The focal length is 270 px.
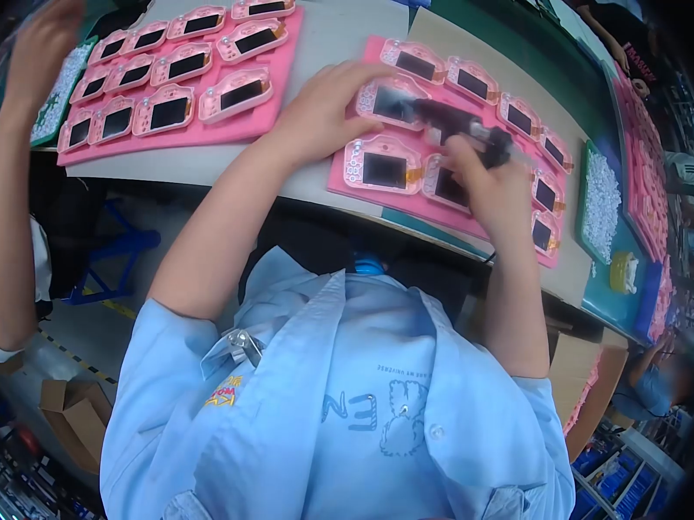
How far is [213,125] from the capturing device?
238 millimetres

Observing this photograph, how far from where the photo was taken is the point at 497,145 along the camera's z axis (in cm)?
17.9

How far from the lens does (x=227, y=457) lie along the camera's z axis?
102 mm

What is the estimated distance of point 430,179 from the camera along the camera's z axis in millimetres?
278

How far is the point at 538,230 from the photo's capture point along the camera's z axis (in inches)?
12.33

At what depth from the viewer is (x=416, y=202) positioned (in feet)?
0.93

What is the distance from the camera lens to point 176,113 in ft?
0.73

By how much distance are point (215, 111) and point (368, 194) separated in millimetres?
192

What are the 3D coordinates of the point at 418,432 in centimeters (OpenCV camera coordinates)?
(5.2, 11.8, 15.2)

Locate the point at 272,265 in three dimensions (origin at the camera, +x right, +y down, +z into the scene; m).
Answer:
(-0.121, 0.009, 0.425)

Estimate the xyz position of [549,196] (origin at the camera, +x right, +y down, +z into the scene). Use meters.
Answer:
(0.314, -0.100, 0.314)

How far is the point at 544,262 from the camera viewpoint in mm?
321

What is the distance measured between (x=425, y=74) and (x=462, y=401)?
13.60 inches

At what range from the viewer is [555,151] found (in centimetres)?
31.0
